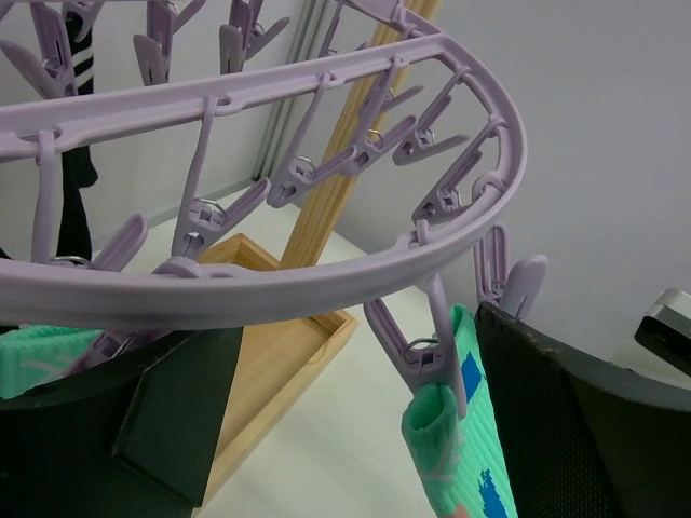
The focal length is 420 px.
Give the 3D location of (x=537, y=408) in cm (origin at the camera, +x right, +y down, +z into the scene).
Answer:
(4.3, 3.4, 9.7)

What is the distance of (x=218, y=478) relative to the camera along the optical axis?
1.280ft

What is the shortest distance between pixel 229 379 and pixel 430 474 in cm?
8.0

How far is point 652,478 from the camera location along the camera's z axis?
6.0cm

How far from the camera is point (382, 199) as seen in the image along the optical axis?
836 mm

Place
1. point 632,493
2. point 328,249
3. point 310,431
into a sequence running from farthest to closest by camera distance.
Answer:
point 328,249 → point 310,431 → point 632,493

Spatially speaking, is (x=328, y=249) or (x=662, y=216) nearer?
(x=662, y=216)

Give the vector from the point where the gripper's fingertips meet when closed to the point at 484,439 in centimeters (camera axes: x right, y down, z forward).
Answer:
(5.1, 5.2, 1.5)

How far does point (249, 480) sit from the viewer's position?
0.447m

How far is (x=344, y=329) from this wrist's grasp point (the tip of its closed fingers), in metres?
0.456

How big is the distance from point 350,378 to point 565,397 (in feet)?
1.775

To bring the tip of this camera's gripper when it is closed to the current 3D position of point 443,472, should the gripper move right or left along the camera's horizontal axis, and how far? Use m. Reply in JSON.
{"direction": "right", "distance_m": 0.032}

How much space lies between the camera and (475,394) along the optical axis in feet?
0.550

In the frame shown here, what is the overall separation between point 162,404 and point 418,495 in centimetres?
50.4

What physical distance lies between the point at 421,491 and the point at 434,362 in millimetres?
445

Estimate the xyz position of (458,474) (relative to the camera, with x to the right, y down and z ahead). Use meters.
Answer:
(0.039, 0.079, 0.154)

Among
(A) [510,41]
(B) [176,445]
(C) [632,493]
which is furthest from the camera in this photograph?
(A) [510,41]

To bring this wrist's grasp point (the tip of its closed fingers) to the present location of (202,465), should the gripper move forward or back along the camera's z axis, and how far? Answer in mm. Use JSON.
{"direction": "back", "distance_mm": 35}

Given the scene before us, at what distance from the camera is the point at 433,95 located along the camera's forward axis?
71.6 cm

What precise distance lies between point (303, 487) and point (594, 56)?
0.692 meters

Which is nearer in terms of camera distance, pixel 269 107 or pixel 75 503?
pixel 75 503

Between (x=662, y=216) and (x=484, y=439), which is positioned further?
(x=662, y=216)

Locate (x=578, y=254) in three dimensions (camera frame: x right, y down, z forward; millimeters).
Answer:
(389, -9, 718)

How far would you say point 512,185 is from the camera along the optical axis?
0.480 feet

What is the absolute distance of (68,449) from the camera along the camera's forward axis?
0.207 ft

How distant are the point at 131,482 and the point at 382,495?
482mm

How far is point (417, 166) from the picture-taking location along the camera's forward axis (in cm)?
77.9
